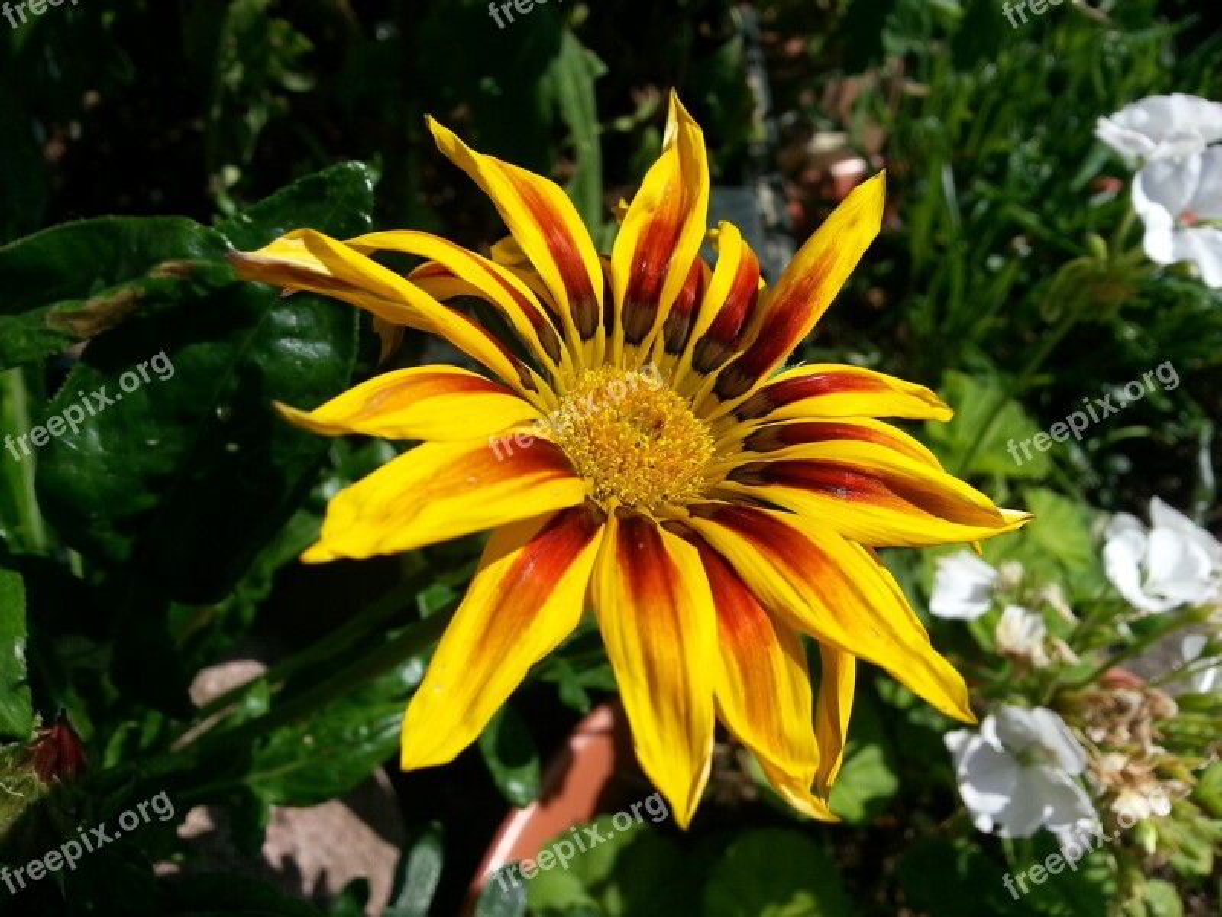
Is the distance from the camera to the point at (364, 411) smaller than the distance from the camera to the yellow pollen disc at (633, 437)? yep
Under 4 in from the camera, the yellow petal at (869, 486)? nope
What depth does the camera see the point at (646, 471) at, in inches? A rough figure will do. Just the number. 8
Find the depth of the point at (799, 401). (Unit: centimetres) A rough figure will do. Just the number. 21
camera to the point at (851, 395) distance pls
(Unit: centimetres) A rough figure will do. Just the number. 21
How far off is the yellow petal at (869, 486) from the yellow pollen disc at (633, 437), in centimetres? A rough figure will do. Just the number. 3
